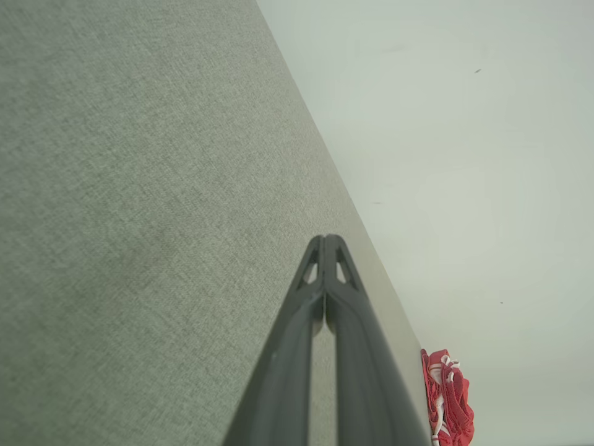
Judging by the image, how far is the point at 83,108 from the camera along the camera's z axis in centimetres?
15.5

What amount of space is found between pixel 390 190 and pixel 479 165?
180mm

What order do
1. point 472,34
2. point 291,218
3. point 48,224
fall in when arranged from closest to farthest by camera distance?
point 48,224
point 291,218
point 472,34

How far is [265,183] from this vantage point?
0.916 feet

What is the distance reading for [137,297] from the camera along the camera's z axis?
152 millimetres

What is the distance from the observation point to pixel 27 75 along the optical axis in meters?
0.137

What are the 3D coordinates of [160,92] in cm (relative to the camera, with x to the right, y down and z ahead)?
(-8.9, -8.6, 20.4)

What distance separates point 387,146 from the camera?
58.9 centimetres

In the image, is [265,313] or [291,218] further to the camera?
[291,218]

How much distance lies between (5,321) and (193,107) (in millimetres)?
171

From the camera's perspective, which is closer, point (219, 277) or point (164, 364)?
point (164, 364)

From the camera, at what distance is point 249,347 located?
7.99 inches

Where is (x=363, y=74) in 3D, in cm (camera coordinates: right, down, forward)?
(12.0, -26.8, 53.5)

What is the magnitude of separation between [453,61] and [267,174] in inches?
16.80

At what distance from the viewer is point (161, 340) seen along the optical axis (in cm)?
15.6

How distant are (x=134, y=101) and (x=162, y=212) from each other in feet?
0.224

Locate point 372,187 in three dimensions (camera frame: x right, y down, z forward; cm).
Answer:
(16.4, -7.7, 63.5)

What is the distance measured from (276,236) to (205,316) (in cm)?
10.5

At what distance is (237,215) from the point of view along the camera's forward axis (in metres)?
0.233

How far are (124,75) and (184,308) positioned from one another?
0.141 m

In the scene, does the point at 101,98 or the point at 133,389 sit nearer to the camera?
the point at 133,389

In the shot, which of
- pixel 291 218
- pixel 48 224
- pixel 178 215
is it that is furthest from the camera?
pixel 291 218

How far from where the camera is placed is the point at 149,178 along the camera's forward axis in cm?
17.6
